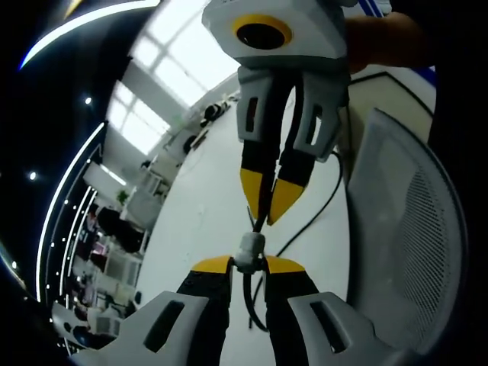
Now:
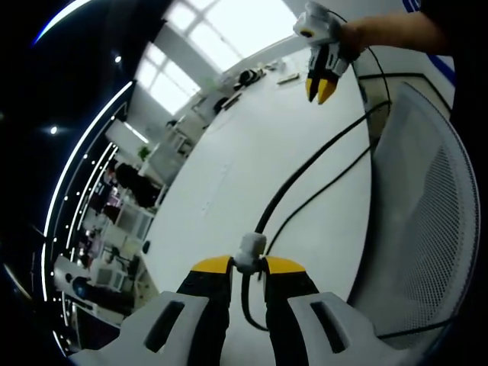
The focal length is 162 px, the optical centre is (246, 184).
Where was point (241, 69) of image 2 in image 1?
[206, 104]
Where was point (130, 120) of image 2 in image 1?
[106, 162]
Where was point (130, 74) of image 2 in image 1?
[101, 115]
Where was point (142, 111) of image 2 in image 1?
[116, 153]
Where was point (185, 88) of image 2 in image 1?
[155, 127]
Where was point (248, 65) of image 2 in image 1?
[213, 99]
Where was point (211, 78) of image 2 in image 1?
[179, 114]
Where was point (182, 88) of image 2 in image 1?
[152, 127]
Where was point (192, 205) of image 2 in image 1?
[174, 256]
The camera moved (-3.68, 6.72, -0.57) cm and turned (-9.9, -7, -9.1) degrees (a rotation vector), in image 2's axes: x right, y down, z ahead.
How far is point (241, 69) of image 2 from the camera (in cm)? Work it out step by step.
Same point in image 1: (206, 104)
Lens distortion: too large to triangulate
Depth ≈ 207.2 cm
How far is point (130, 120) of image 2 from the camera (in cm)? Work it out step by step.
Same point in image 1: (106, 162)
Lens distortion: too large to triangulate
Depth ≈ 418.9 cm
